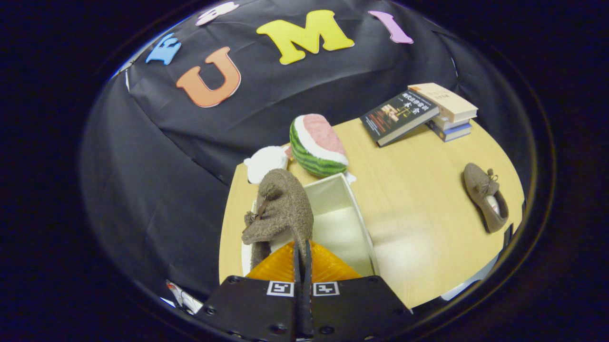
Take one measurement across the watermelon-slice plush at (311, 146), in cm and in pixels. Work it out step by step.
Real size ~ 14.2 cm
Endpoints: (292, 153), (338, 138)
Size in pixels = sqrt((338 - 292)**2 + (153 - 138)**2) = 48 px
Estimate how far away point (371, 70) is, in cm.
49.7
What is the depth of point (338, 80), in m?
0.548
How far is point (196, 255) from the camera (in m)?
0.597
